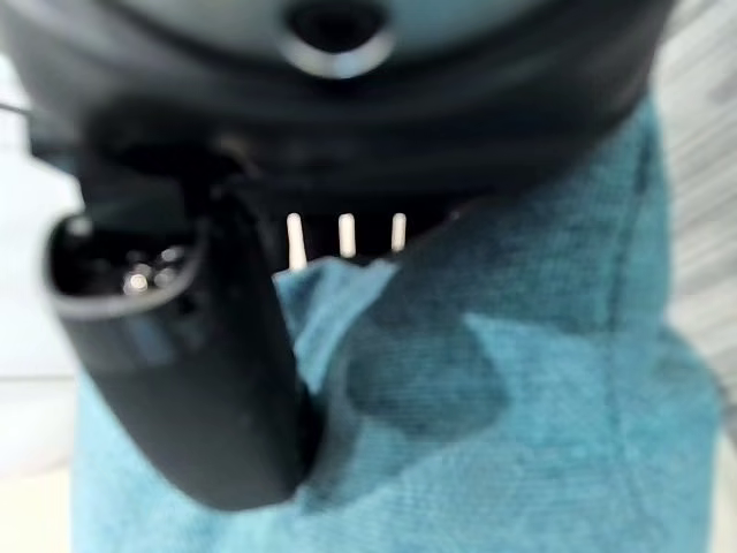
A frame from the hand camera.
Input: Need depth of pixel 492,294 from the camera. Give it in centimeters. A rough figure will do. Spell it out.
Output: Eight centimetres.
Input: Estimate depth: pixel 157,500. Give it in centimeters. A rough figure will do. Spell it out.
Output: Eleven centimetres.
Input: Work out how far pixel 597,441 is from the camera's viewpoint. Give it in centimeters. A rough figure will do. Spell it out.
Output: Seven centimetres.
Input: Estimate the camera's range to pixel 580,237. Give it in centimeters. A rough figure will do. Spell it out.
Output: Eight centimetres.
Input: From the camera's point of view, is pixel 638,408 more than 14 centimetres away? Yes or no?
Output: No.
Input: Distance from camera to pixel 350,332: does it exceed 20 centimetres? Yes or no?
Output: No.
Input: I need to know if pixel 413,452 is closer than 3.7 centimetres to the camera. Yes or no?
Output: No.
